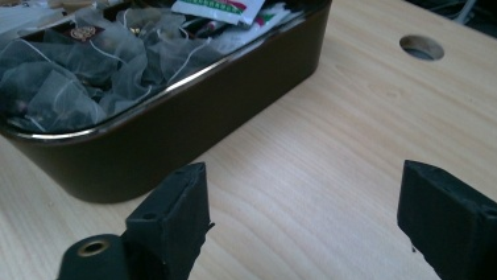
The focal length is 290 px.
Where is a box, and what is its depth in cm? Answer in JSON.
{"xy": [107, 161], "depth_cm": 15.4}
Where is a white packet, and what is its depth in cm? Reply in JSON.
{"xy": [235, 36], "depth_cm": 22.8}
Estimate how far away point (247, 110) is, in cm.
22.5
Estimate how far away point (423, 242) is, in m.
0.084
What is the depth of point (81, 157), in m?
0.145
